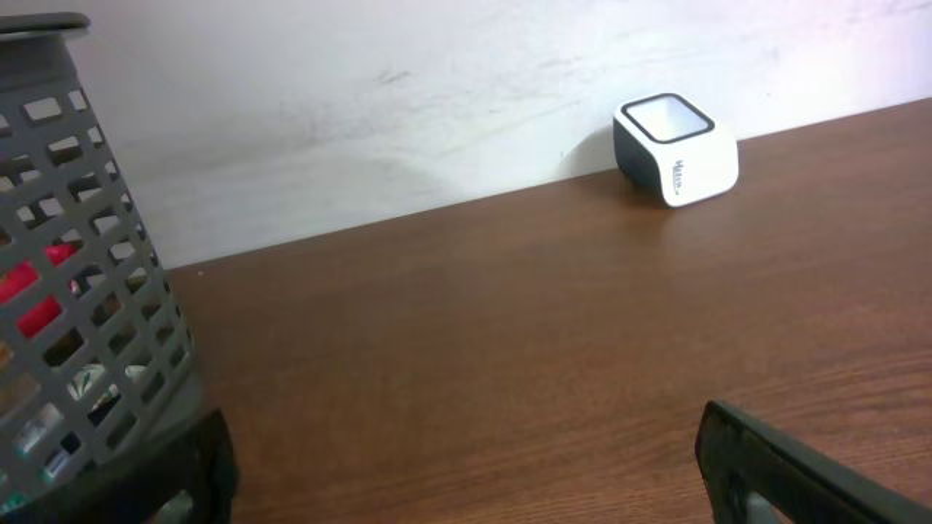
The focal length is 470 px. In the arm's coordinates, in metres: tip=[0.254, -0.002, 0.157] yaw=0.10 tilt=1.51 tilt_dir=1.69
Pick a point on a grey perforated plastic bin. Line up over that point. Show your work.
Grey perforated plastic bin: at (98, 380)
Spot straight below the gripper: below the picture
Offset right in the picture ≈ -0.241 m
Offset up in the picture ≈ 0.140 m
Picture right, in the arm's axes = (cos(yaw), sin(yaw)) = (cos(0.10), sin(0.10)) = (0.995, 0.100)
Picture up, in the arm's axes = (-sin(yaw), cos(yaw)) = (-0.100, 0.995)
Move = offset right × picture right + offset up × picture up = -0.241 × (0.995, 0.100) + 0.140 × (-0.100, 0.995) = (-0.254, 0.115) m
Target = tip + move = (0.254, -0.002) + (-0.254, 0.115) = (0.000, 0.113) m
Distance to move = √((-0.254)² + 0.115²) = 0.279 m
Lined up already (within 0.02 m)? 0.279 ≥ 0.02, so no
